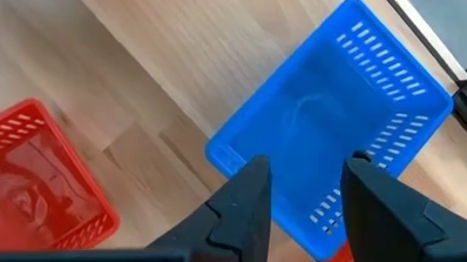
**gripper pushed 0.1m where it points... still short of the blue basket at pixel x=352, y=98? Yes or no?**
yes

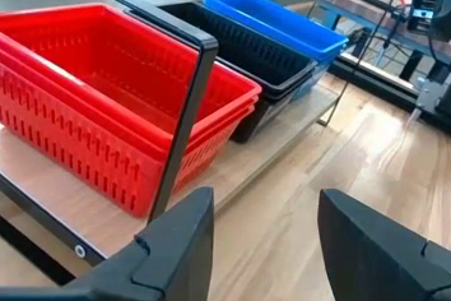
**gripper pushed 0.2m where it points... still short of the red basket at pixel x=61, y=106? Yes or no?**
no

